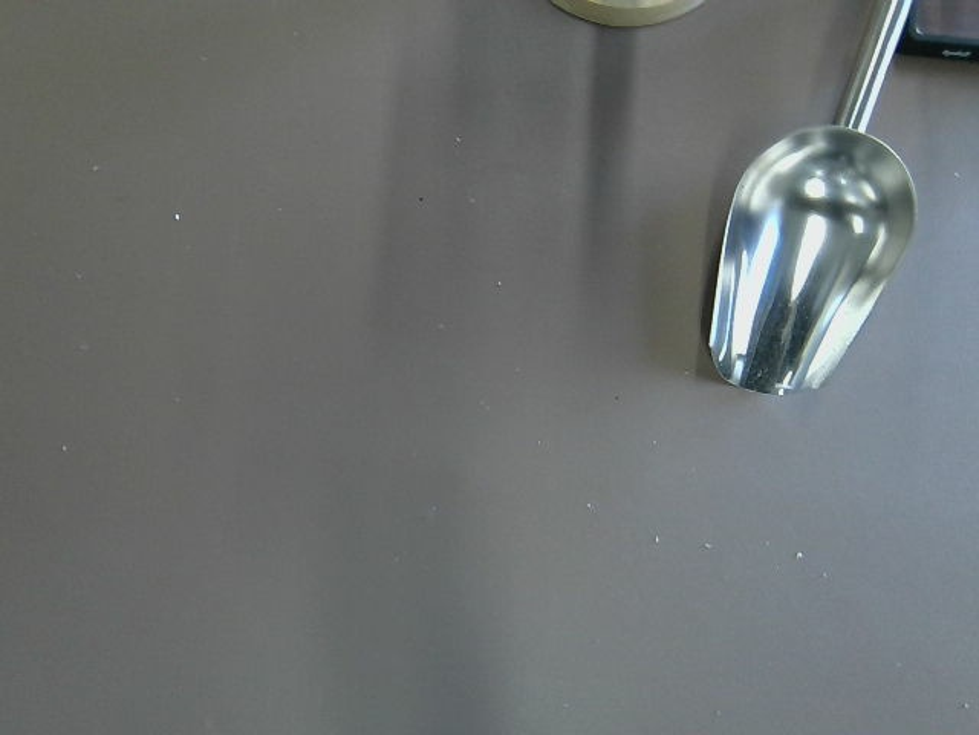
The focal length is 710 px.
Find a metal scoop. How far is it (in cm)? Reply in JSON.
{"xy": [811, 274], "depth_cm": 39.0}
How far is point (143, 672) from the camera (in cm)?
40.4
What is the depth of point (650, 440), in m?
0.408
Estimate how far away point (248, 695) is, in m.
0.400
